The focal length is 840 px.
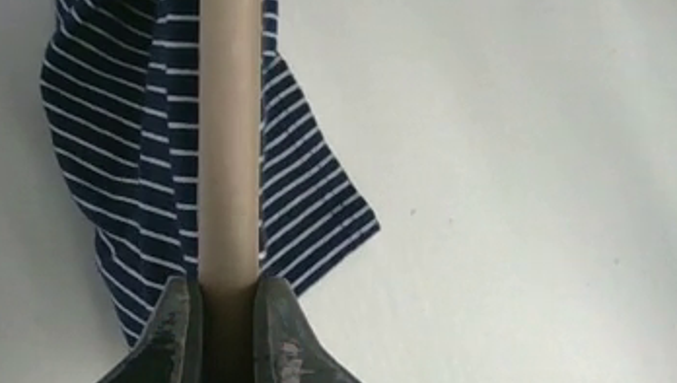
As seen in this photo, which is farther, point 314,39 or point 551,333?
point 551,333

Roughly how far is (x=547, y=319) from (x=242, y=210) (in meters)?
0.301

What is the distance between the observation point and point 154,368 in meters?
0.099

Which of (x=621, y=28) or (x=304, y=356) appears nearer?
(x=304, y=356)

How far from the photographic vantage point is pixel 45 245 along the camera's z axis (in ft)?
0.926

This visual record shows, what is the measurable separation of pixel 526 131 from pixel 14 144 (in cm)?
24.2

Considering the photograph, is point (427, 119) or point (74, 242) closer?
point (74, 242)

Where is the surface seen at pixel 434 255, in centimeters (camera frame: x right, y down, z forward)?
(4.1, 2.8, 37.5)

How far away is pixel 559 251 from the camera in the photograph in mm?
417

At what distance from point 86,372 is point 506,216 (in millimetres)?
208

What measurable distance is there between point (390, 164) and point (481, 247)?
0.200 feet

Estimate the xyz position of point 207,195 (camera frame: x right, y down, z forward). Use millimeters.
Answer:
(-22, 1, 135)

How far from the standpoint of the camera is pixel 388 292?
36.0 cm

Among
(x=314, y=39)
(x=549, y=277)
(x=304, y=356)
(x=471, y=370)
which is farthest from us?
(x=549, y=277)

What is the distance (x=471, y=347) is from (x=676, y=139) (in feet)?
0.598

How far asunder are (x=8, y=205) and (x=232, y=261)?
0.171 metres

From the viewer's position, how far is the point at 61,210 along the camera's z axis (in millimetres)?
287

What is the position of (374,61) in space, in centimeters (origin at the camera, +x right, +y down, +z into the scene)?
(1.5, -5.7, 36.8)

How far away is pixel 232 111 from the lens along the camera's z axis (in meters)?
0.133

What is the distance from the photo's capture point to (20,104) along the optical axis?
28.2 centimetres

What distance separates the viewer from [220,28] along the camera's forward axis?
0.433 ft

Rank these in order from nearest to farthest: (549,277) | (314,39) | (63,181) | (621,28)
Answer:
(63,181) < (314,39) < (549,277) < (621,28)

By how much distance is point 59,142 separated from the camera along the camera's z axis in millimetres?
285
